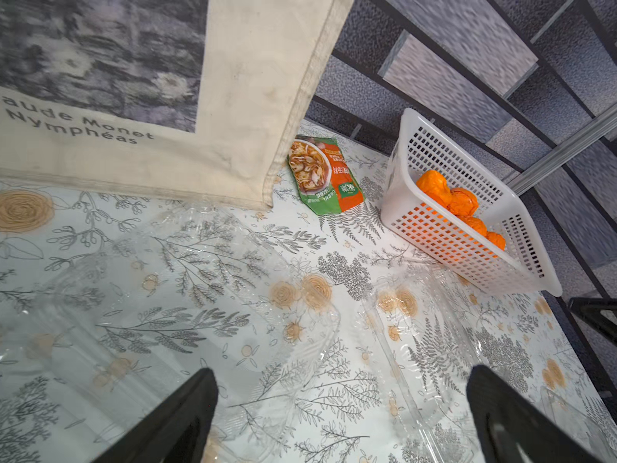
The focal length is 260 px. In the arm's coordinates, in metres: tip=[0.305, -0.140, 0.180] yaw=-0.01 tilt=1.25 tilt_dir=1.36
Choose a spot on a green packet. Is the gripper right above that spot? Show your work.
Green packet: pixel (331, 193)
Going straight down, the gripper lands at: (230, 430)
Offset right in the picture ≈ 0.074 m
Offset up in the picture ≈ 0.282 m
Picture right, in the arm's axes = (cos(yaw), sin(yaw)) = (cos(-0.01), sin(-0.01)) = (1.000, -0.010)
Picture up, in the arm's axes = (-sin(yaw), cos(yaw)) = (0.010, 1.000)
Move = offset right * picture right + offset up * picture up = 0.074 * (1.000, -0.010) + 0.282 * (0.010, 1.000) = (0.077, 0.281) m
New position = tip + move = (0.305, -0.140) + (0.077, 0.281) = (0.382, 0.141) m
Distance to move = sqrt(0.077^2 + 0.281^2) = 0.291 m
Lined up (within 0.02 m)? 0.291 >= 0.02, so no
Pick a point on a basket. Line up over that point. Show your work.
Basket: pixel (516, 269)
Going straight down, the gripper lands at: (230, 430)
Offset right in the picture ≈ 0.346 m
Offset up in the picture ≈ 0.192 m
Picture right, in the arm's axes = (cos(yaw), sin(yaw)) = (cos(-0.01), sin(-0.01)) = (1.000, -0.010)
Picture up, in the arm's axes = (-sin(yaw), cos(yaw)) = (0.010, 1.000)
Move = offset right * picture right + offset up * picture up = 0.346 * (1.000, -0.010) + 0.192 * (0.010, 1.000) = (0.348, 0.189) m
New position = tip + move = (0.305, -0.140) + (0.348, 0.189) = (0.653, 0.049) m
Distance to move = sqrt(0.348^2 + 0.189^2) = 0.396 m
Lined up before moving (within 0.02 m)? 0.396 >= 0.02, so no
